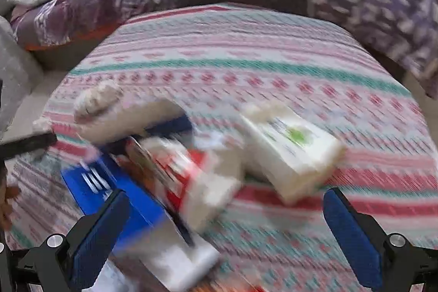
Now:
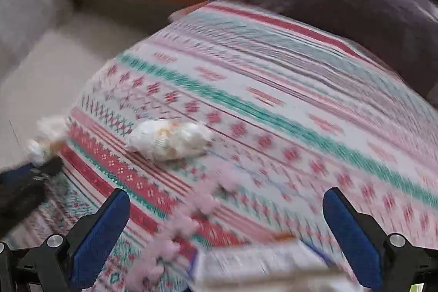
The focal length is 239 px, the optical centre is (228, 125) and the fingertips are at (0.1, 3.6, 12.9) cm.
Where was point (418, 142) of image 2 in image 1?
[286, 39]
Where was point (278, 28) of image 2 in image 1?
[168, 17]
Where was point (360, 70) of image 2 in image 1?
[227, 16]
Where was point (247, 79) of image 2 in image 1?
[143, 50]
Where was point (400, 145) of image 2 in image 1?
[263, 45]
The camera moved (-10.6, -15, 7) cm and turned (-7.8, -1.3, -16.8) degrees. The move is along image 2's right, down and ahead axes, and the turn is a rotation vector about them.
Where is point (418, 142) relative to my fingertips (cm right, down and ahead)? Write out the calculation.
Same point in image 1: (286, 39)
Lens distortion: too large to triangulate
Estimated depth ≈ 21.7 cm
Right of the camera ≈ 22.8 cm
Down from the camera ≈ 2.0 cm
Offset = (right, down, depth) - fingertips = (22.8, 2.0, 21.7) - (0.1, 3.6, 12.9) = (22.7, -1.6, 8.8) cm
Between the fingers? no
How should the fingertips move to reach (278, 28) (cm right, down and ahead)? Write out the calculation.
Same point in image 1: (168, 17)
Lens distortion: too large to triangulate
Estimated depth ≈ 31.9 cm
Right of the camera ≈ 7.2 cm
Down from the camera ≈ -14.0 cm
Offset = (right, down, depth) - fingertips = (7.2, -14.0, 31.9) - (0.1, 3.6, 12.9) = (7.1, -17.6, 19.0) cm
Between the fingers? no
